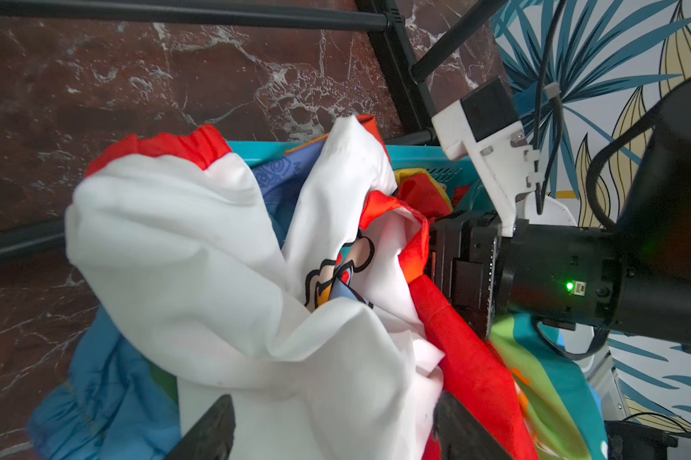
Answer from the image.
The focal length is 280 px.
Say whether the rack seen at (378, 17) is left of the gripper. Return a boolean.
false
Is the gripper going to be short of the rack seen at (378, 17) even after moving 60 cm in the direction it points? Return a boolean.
false
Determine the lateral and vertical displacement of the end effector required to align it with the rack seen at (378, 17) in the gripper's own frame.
right by 5.8 cm, up by 17.6 cm
